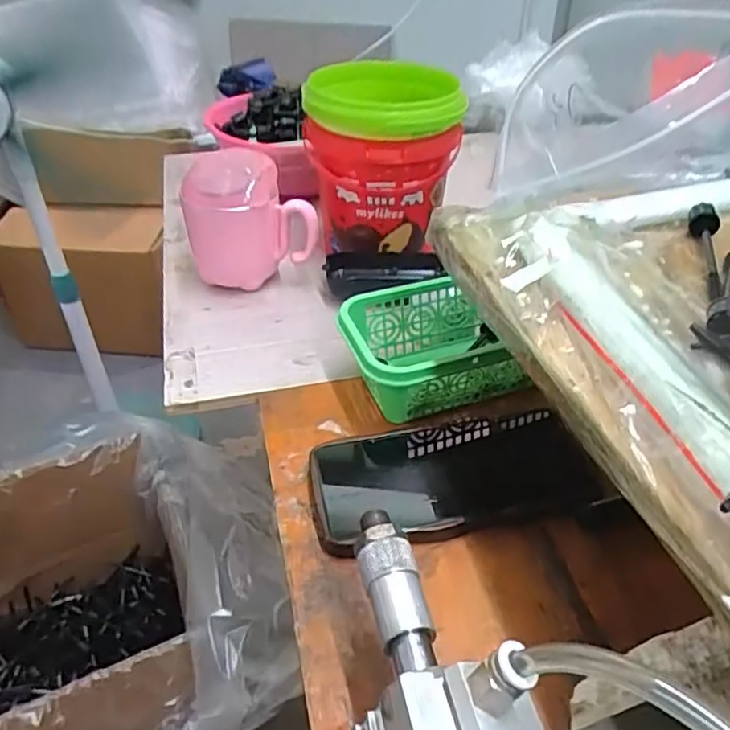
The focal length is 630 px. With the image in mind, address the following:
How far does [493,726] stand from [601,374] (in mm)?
133

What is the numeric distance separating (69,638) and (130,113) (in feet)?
4.12

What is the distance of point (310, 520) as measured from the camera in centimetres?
36.4

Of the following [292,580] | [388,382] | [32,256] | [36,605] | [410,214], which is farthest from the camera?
[32,256]

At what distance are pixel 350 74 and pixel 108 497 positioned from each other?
575 mm

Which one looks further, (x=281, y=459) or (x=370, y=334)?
(x=370, y=334)

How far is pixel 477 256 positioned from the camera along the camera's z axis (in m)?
0.33

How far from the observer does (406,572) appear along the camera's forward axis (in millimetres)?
253

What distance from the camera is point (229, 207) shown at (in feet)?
1.66

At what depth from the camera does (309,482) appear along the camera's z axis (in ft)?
1.26

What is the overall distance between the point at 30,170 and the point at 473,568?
3.036 ft

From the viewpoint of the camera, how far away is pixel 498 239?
13.01 inches

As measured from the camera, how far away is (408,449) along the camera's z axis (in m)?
0.43

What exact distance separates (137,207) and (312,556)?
1.40m

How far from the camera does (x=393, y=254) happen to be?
0.56 m

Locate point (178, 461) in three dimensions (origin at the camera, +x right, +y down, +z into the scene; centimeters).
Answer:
(-22.5, 11.6, 77.0)

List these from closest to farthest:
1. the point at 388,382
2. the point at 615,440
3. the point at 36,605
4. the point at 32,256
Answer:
the point at 615,440, the point at 388,382, the point at 36,605, the point at 32,256

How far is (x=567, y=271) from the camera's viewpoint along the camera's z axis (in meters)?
0.29

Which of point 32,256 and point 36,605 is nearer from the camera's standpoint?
point 36,605

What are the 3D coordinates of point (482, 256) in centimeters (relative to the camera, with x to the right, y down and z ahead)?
(6.2, -5.7, 32.9)

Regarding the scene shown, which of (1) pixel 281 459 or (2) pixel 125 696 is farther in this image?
(2) pixel 125 696

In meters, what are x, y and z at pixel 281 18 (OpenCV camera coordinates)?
(-0.163, -0.680, 1.250)

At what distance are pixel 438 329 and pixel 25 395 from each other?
1.47 metres
